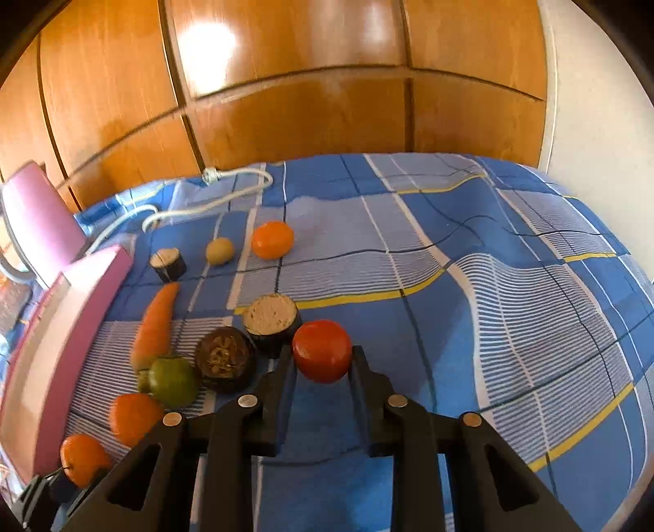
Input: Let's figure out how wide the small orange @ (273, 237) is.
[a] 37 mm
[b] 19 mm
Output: a
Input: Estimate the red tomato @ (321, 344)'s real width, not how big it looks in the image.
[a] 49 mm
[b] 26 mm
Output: b
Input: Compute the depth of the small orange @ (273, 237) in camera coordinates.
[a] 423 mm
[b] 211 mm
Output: b
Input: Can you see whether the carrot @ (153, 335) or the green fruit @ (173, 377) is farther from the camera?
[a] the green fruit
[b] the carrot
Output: b
